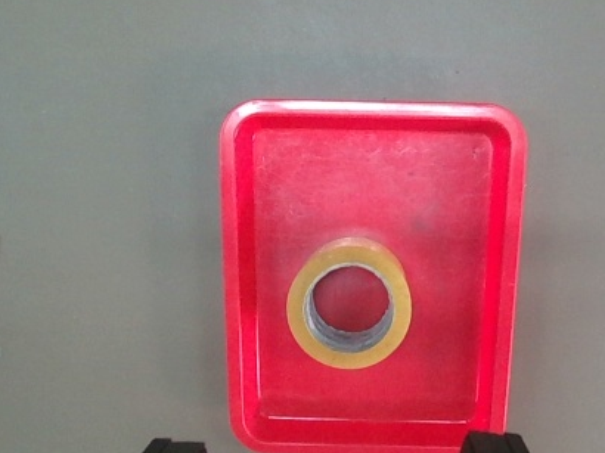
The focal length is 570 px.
Quick one: in the image, is the red tray located at <257, 205> down or up from the tape?
up
is the tape narrow enough for a gripper opening of 17 cm? True or false?
True.
